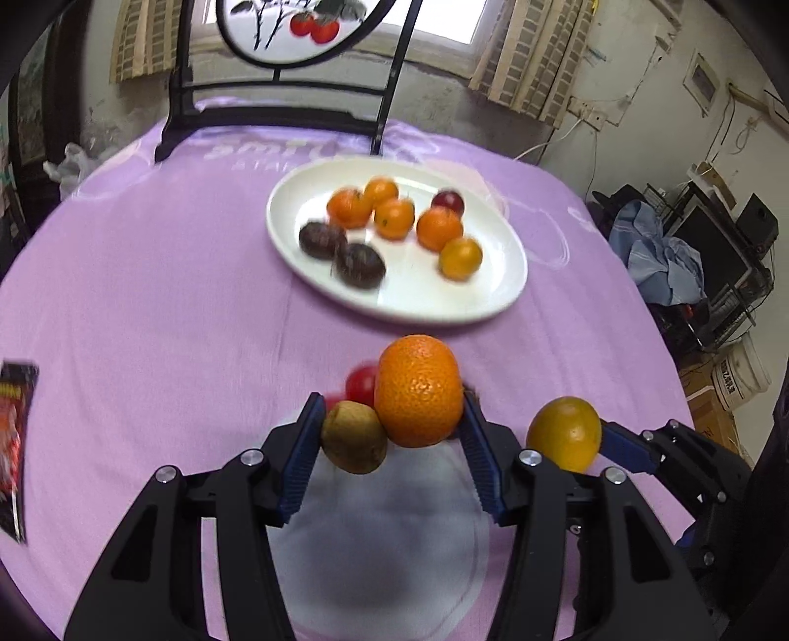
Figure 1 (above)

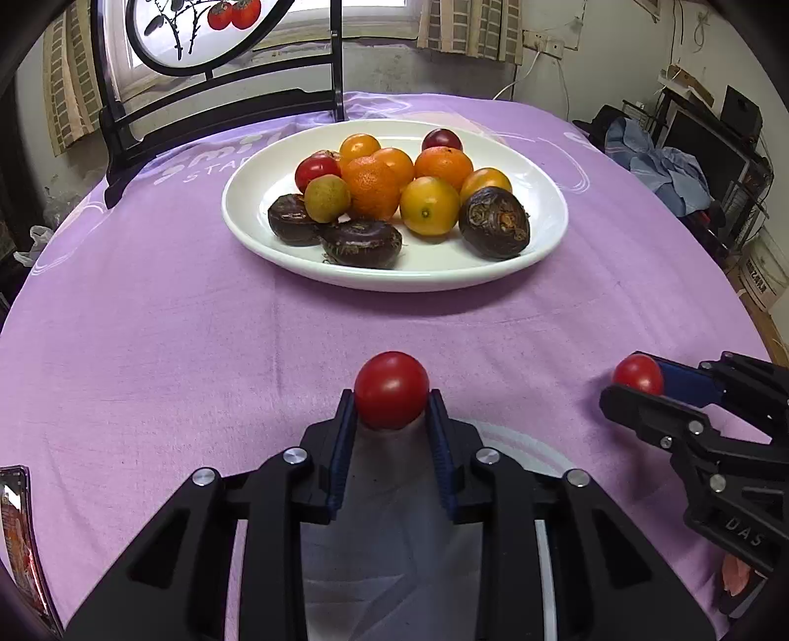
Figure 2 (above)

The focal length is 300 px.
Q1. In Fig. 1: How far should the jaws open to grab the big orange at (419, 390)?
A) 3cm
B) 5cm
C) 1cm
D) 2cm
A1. A) 3cm

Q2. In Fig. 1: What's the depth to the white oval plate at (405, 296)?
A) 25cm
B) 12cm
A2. A) 25cm

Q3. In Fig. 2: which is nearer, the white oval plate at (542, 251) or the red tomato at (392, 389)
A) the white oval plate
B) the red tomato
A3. B) the red tomato

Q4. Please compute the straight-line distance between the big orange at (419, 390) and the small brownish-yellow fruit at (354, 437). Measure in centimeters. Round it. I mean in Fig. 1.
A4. 3cm

